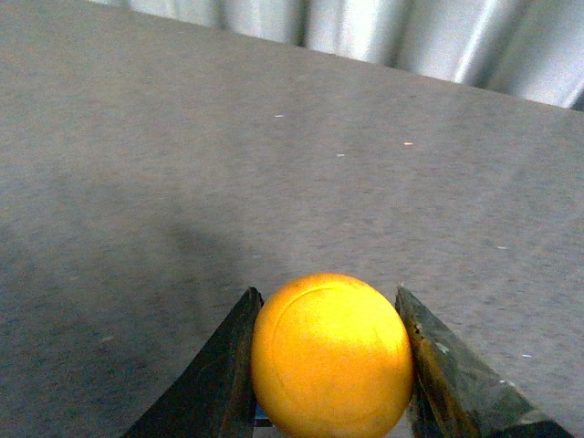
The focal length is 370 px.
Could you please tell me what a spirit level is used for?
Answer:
Checking that surfaces are level
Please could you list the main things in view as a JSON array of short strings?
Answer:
["round orange object", "dark gripper fingers", "grey surface"]
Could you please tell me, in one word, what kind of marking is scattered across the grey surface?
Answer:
Spots
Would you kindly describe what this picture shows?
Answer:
A round orange object sits between the dark fingers of a gripper, above a grey surface with faint pale spots.
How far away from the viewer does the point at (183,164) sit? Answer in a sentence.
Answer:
In camera coordinates, the point at (183,164) has a depth of 34.4 cm.
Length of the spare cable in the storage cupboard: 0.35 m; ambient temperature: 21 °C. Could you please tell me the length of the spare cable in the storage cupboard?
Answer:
The spare cable is 0.35 m long.
